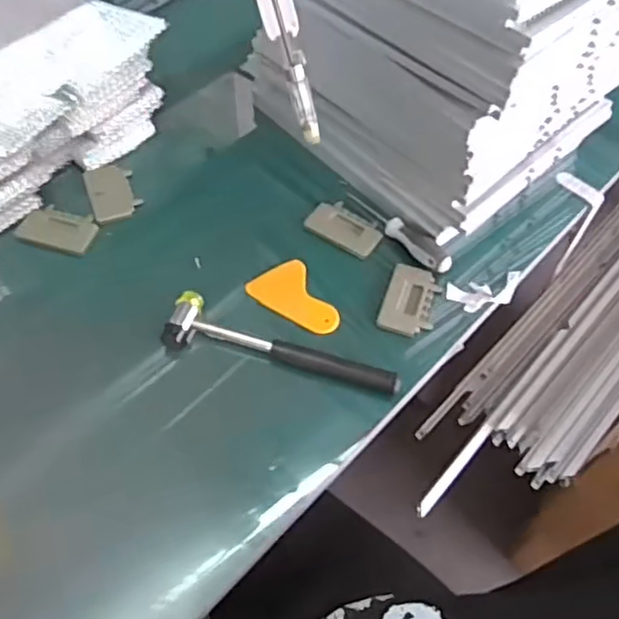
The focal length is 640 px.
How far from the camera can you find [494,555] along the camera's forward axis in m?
1.259

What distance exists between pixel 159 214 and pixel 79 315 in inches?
8.71

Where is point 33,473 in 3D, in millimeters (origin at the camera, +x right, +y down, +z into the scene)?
(-446, 265, 1039)

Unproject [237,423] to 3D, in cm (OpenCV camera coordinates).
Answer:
(-13.2, 21.1, 118.6)

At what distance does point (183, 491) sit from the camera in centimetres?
116.1

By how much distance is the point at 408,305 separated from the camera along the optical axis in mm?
700

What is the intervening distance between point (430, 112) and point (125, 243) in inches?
25.72

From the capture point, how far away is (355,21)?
1.978 feet

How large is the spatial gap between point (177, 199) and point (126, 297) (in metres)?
0.191

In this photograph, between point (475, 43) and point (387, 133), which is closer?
point (475, 43)

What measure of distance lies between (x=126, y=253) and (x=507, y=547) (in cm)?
90.4

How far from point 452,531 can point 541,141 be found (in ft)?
2.862

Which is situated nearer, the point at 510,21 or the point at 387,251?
the point at 510,21

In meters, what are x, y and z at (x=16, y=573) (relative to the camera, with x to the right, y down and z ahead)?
(-0.459, 0.413, 1.010)

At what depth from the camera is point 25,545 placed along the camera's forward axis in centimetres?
102.1

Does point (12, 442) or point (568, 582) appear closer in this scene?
point (568, 582)

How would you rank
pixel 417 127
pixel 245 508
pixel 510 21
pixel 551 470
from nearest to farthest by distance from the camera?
pixel 510 21 < pixel 417 127 < pixel 551 470 < pixel 245 508

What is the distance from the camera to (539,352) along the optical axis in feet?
2.857

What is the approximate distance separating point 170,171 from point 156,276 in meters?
0.186

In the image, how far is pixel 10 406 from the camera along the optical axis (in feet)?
3.307

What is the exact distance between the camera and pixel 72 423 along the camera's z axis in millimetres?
1072

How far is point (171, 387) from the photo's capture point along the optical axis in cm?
115.4

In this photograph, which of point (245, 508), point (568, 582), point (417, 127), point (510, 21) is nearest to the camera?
point (568, 582)
